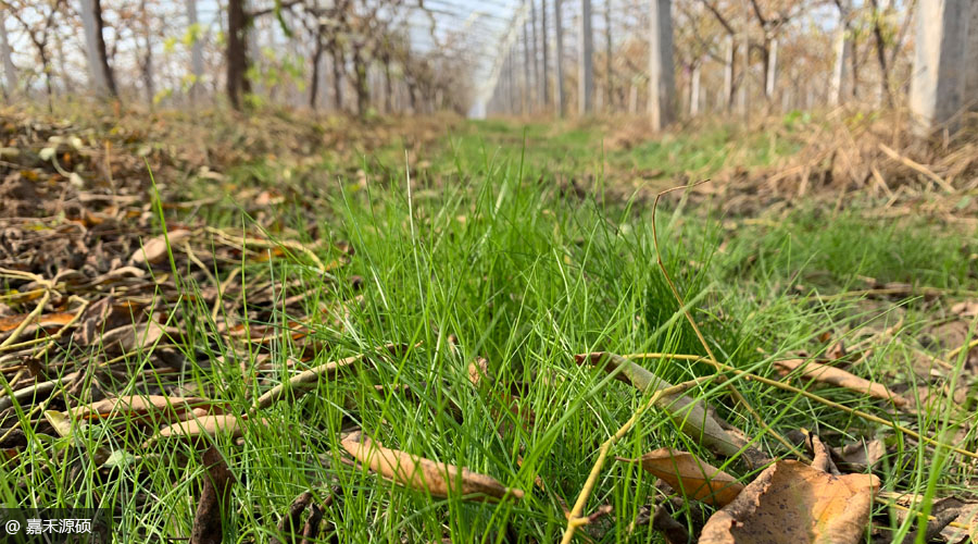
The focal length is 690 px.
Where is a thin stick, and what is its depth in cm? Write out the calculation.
Position in the image: (700, 334)
Endpoints: (652, 204), (802, 458)
Size in the image = sqrt((802 - 652)^2 + (458 - 204)^2) = 295 px
Actual size ≈ 16.5 cm
Distance = focal length * actual size / size in the image = 690 * 16.5 / 295 = 38.6 cm
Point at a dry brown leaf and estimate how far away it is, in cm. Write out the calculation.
Position in the image: (425, 472)
Endpoints: (342, 444), (518, 498)
Size in the image = sqrt((518 - 342)^2 + (498 - 444)^2) = 184 px
Actual size ≈ 8.7 cm
Distance = focal length * actual size / size in the image = 690 * 8.7 / 184 = 32.6 cm
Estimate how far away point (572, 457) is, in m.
0.36
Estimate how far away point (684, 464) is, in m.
0.34
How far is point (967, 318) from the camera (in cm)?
50.1
